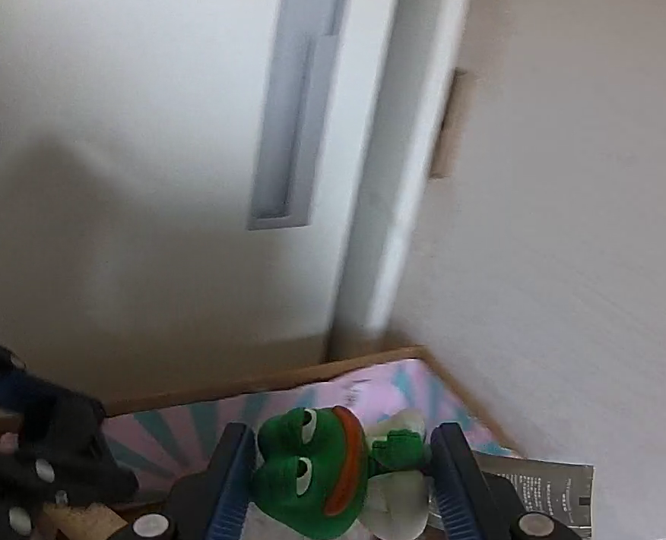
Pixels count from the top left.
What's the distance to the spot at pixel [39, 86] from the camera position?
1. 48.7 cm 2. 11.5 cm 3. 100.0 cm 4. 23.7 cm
4. 23.7 cm
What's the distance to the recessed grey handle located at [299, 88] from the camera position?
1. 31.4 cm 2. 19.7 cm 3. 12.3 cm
1. 31.4 cm
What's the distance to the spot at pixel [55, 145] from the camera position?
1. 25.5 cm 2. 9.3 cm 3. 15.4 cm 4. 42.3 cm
1. 25.5 cm
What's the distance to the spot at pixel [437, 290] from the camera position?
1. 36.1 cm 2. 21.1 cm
1. 36.1 cm
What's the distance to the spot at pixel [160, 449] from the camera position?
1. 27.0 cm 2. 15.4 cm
1. 27.0 cm
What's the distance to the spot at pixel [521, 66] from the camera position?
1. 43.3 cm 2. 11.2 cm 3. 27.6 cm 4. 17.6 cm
3. 27.6 cm
